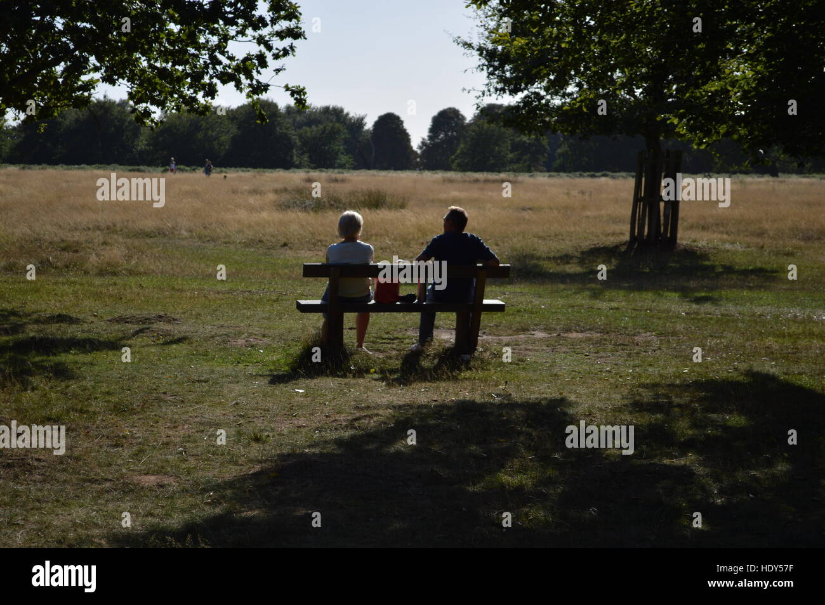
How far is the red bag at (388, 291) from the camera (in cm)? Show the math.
Edge pixels: (374, 291), (399, 291)
Physical span ≈ 28.1 cm
Apparent span = 399 − 374 = 25 px
Focal length ≈ 860 px
Depth = focal length × physical span / apparent span = 860 × 28.1 / 25 = 966.6 cm
